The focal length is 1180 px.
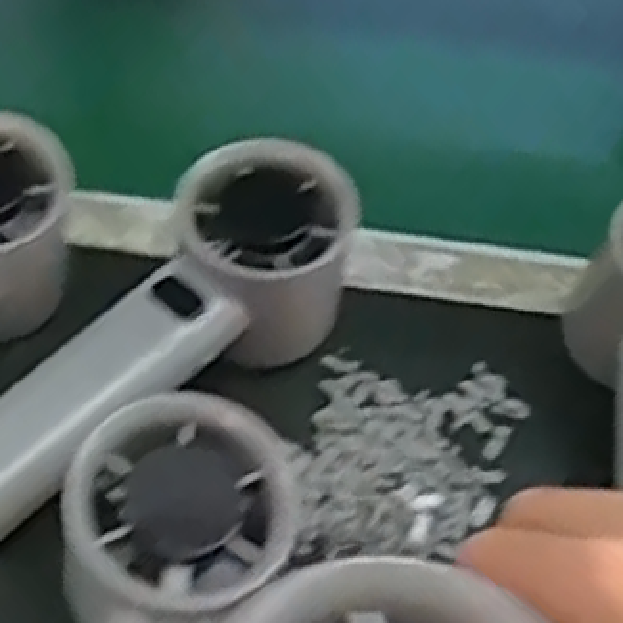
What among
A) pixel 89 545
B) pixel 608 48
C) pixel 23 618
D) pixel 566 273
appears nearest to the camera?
pixel 89 545

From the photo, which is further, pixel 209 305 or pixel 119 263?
pixel 119 263

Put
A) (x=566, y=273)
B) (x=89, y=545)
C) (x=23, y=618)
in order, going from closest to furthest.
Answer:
(x=89, y=545)
(x=23, y=618)
(x=566, y=273)

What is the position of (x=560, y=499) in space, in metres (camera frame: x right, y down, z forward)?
(0.063, 0.048, 0.310)

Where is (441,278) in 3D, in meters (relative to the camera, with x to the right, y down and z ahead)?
(0.050, -0.013, 0.464)

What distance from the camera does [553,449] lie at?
0.400 m

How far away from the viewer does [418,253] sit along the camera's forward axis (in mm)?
472

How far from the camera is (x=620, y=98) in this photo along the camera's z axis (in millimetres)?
618

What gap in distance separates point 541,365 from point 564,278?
0.050 metres

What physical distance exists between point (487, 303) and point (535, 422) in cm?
5.9

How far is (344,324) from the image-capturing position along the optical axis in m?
0.425

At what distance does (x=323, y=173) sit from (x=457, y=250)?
9.9 cm

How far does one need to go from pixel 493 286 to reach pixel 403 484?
0.355 ft

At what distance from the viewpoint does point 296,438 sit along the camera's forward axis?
38.7 centimetres

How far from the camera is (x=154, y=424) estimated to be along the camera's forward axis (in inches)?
12.10

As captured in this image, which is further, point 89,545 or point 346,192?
point 346,192

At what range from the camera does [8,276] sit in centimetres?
36.0

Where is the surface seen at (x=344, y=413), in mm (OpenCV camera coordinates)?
(10, 34, 395)

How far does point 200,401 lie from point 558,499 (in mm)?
96

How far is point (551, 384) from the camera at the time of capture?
421 millimetres

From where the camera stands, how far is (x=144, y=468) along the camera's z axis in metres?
0.301

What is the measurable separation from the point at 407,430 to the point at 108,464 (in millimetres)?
127

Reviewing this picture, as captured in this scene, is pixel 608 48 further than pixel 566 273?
Yes
